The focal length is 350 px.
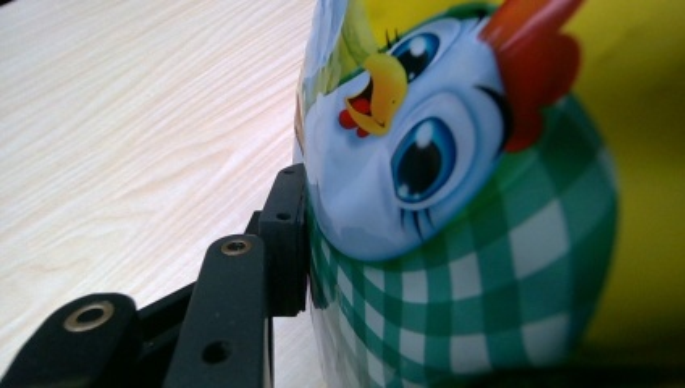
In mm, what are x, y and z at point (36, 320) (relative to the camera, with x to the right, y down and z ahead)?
(-148, 61, 168)

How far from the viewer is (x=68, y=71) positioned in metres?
0.282

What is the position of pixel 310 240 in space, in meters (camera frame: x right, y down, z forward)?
(-0.008, 0.011, 0.086)

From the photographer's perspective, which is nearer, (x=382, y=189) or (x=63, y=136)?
(x=382, y=189)

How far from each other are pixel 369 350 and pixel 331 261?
0.019 metres

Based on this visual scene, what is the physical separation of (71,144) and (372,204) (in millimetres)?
254

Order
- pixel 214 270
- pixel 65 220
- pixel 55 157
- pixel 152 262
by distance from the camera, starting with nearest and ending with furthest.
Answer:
1. pixel 214 270
2. pixel 152 262
3. pixel 65 220
4. pixel 55 157

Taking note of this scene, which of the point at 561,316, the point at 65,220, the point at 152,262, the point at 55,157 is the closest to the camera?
the point at 561,316

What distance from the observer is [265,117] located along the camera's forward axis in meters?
0.225

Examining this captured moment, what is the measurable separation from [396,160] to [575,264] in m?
0.030

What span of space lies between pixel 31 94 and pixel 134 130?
0.114 meters

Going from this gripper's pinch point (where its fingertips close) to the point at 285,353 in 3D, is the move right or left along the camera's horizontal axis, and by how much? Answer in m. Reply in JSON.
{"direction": "left", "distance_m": 0.034}

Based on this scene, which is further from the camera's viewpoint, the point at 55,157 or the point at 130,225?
the point at 55,157

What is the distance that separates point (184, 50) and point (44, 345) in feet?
0.907

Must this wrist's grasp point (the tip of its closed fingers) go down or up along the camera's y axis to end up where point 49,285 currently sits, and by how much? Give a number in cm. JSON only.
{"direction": "down", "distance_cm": 3.9}

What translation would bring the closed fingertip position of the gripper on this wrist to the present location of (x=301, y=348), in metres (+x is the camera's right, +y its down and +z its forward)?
(-0.027, 0.057, 0.034)

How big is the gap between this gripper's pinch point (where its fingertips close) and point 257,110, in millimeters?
147

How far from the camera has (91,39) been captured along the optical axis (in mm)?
306

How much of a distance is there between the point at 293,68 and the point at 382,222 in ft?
0.699

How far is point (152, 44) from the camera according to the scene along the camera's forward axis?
28.9 centimetres

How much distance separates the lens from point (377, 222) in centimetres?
6.4

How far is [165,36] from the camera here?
0.963ft

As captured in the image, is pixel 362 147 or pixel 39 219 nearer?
pixel 362 147

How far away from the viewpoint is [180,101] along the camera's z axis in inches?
9.63

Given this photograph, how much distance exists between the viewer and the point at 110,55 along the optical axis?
28.7 centimetres

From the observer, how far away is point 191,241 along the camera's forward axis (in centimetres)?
18.2

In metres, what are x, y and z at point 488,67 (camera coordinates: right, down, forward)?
(0.020, -0.017, 0.048)
